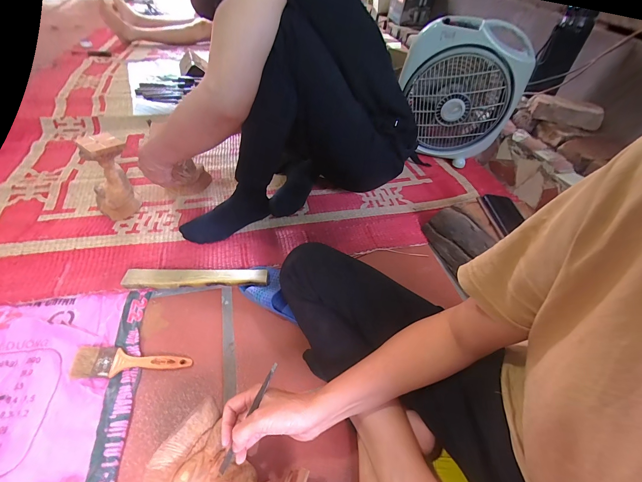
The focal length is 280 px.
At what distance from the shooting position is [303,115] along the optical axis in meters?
0.547

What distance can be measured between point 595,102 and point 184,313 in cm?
134.3

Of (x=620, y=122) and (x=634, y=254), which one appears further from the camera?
(x=620, y=122)

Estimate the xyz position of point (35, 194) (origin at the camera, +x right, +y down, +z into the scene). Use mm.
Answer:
(-739, -122, 714)

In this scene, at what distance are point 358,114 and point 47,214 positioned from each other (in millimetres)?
772

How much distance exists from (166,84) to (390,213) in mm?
1086

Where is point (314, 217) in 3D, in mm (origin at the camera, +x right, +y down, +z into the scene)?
(-18, -63, 747)

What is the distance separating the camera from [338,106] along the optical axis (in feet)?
1.808

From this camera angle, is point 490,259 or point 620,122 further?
point 620,122

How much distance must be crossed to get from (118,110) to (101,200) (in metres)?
0.604

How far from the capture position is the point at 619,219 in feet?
0.575

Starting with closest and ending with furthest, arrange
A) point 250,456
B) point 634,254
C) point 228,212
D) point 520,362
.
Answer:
point 634,254 < point 520,362 < point 250,456 < point 228,212

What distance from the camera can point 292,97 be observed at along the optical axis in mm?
507

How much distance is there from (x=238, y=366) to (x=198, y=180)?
51.1cm

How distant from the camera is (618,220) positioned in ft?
0.577

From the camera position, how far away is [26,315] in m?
0.508

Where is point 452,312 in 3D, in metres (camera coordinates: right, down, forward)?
(0.182, 0.099, 0.382)

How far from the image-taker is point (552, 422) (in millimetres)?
229

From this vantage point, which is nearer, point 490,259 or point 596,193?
point 596,193

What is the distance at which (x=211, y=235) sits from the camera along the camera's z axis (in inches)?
26.15

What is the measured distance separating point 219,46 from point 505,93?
826mm

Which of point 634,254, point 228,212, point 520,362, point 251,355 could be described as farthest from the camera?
point 228,212

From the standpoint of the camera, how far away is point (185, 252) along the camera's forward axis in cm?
63.4
